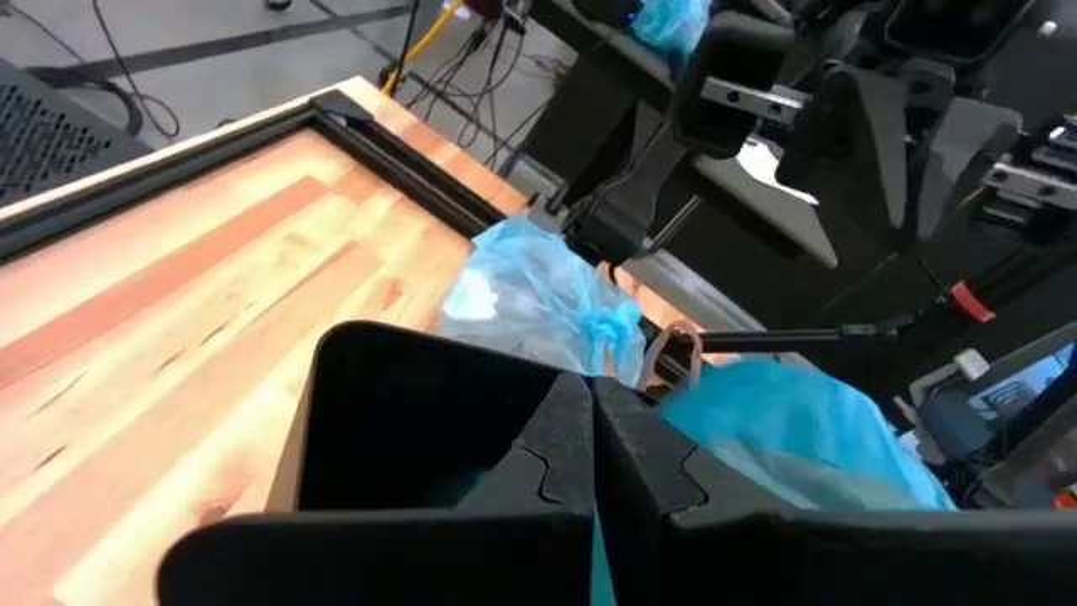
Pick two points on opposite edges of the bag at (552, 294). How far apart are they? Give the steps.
Real span: about 18.4 cm
Opposite edges: (463, 270), (638, 319)
Span in pixels = sqrt((638 - 463)^2 + (319 - 270)^2) = 182 px
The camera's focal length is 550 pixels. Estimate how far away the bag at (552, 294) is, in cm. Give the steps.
Depth = focal length * real span / span in pixels = 550 * 18.4 / 182 = 55.6 cm
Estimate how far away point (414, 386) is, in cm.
24.7
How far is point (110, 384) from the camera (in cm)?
36.8
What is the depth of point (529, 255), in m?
0.577
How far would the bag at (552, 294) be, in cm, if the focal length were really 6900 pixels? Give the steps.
Depth = focal length * real span / span in pixels = 6900 * 18.4 / 182 = 697.6 cm
